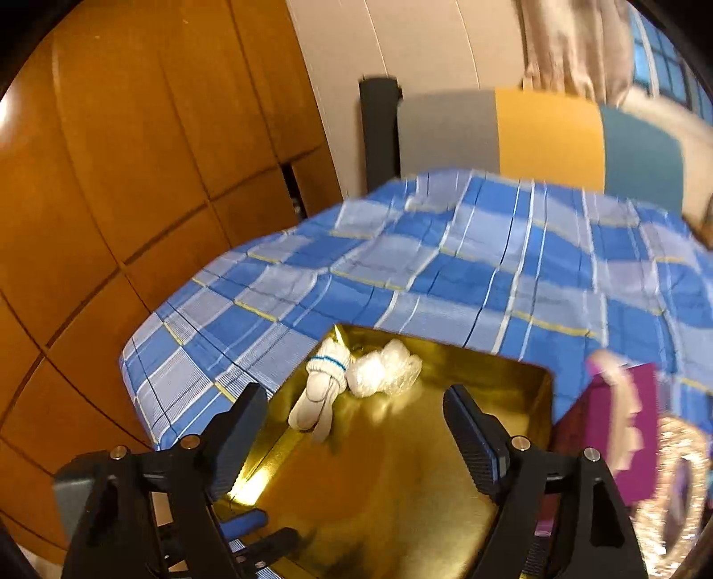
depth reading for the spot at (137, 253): 638 mm
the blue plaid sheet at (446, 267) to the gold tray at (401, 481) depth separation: 237 mm
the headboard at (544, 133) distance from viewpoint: 562 mm
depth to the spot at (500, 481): 61 mm
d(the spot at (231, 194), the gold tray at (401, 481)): 1038 mm
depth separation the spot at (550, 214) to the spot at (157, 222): 188 mm
